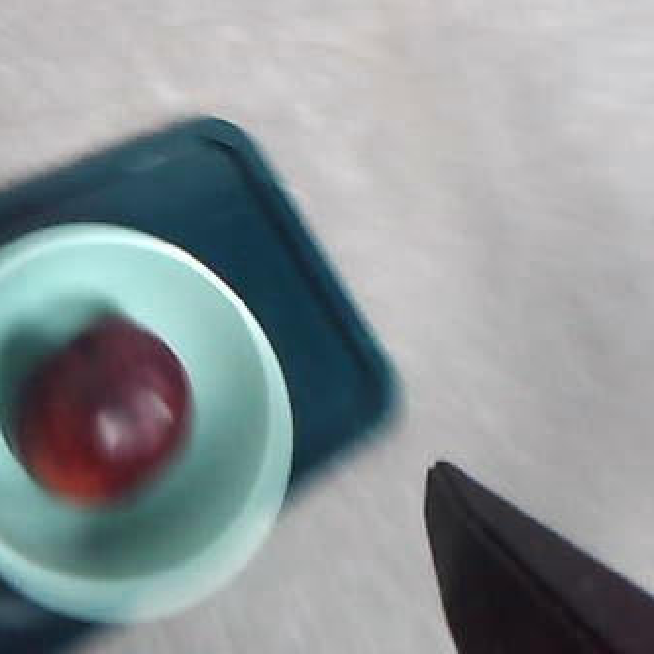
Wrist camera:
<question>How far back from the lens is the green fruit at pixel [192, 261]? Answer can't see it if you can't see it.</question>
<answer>can't see it</answer>
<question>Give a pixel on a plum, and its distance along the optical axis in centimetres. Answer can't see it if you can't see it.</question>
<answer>[107, 409], 29.3cm</answer>
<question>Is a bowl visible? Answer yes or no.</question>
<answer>yes</answer>
